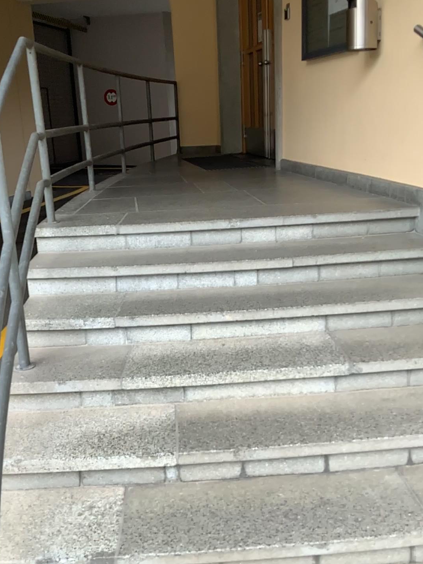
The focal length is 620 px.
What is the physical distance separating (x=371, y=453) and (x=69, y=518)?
1.07 m

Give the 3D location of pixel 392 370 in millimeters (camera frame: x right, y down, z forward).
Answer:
(733, 359, 2554)

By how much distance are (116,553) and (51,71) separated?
2.46m

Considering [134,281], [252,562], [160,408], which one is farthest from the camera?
[134,281]

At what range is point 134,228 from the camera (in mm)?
3300

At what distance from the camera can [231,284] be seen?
2.96 metres

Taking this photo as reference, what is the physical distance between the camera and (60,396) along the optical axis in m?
2.51

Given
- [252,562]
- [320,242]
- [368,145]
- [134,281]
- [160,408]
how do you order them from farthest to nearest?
[368,145]
[320,242]
[134,281]
[160,408]
[252,562]

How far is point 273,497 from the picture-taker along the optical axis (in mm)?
2128

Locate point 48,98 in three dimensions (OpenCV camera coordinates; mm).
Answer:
(-866, -977, 3284)

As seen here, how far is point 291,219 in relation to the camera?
337 centimetres

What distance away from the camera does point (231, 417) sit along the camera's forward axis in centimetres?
238

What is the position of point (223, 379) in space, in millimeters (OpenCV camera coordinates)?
(47, 395, 2556)

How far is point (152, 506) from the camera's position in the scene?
6.92 feet

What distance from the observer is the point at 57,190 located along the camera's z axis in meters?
3.69

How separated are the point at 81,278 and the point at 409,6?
222 centimetres

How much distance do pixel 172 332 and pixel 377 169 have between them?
6.09 feet

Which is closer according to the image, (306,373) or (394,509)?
(394,509)

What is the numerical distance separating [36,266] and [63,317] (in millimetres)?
410

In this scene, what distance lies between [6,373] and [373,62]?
9.62 feet

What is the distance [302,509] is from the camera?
81.2 inches

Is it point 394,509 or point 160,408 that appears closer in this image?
point 394,509
